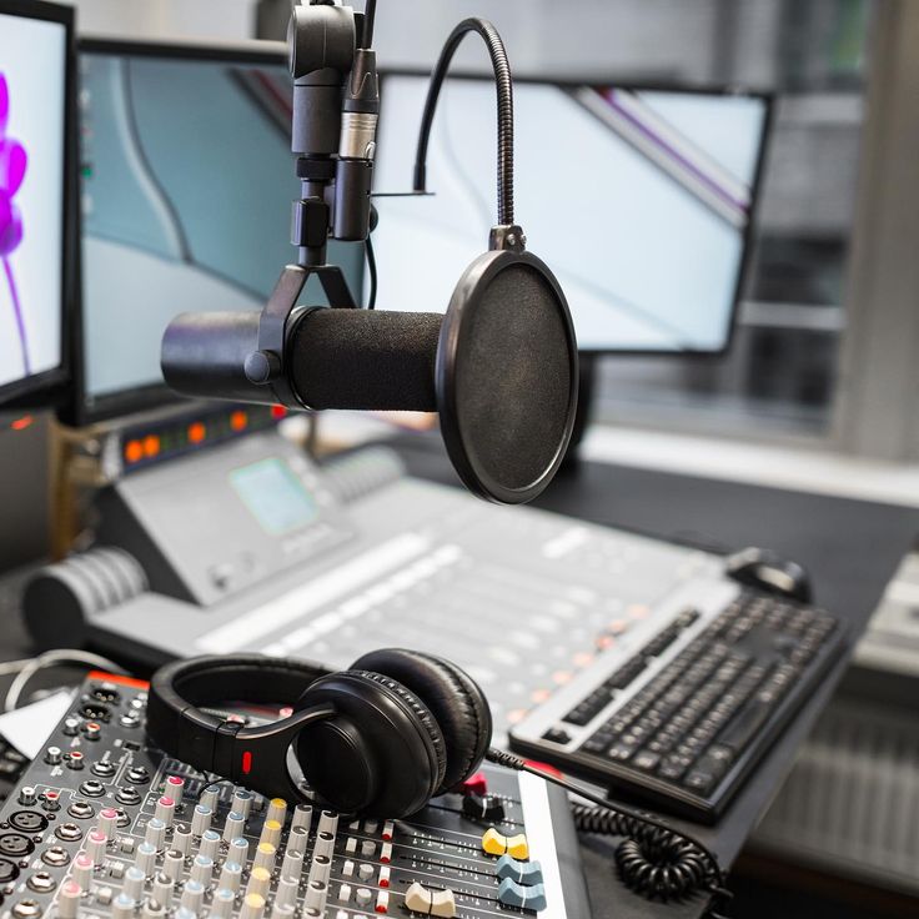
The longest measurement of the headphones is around 0.208 m.
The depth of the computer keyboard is 1.369 m.
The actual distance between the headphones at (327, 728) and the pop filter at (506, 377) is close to 0.259 m.
